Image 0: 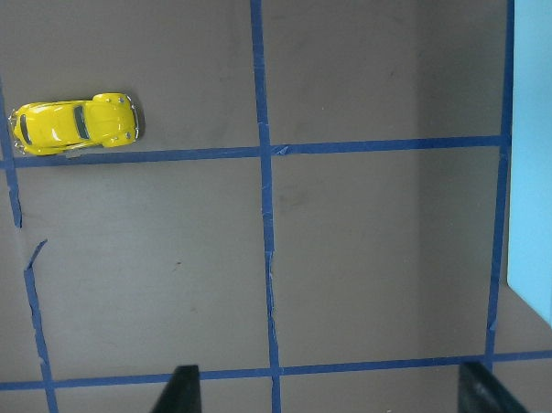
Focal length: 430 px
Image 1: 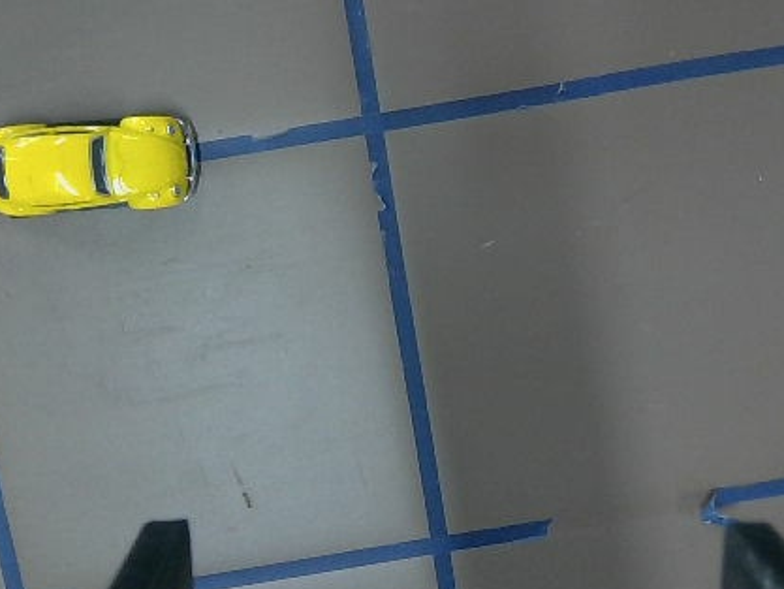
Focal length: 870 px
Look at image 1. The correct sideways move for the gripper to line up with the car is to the left.
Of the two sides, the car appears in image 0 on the left.
